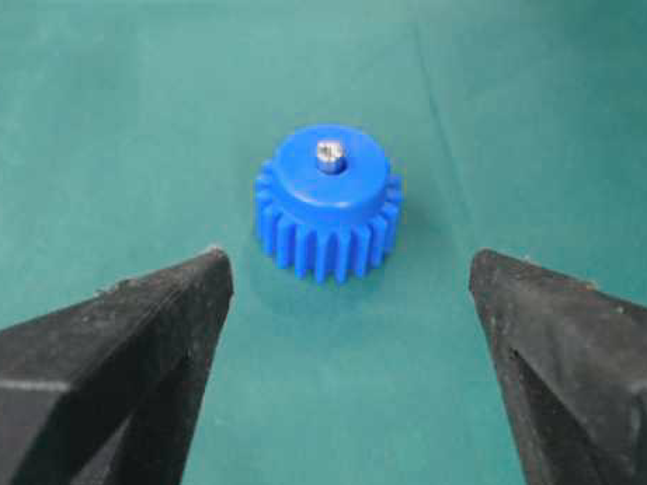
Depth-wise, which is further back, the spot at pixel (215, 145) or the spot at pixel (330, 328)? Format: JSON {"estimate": "spot at pixel (215, 145)"}
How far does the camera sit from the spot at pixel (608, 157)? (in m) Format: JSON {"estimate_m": 0.468}
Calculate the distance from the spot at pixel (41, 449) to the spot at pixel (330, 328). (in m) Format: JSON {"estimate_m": 0.311}
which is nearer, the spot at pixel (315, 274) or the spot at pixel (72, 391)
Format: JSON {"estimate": "spot at pixel (72, 391)"}
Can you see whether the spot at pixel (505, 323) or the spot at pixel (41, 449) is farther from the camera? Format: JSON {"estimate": "spot at pixel (505, 323)"}
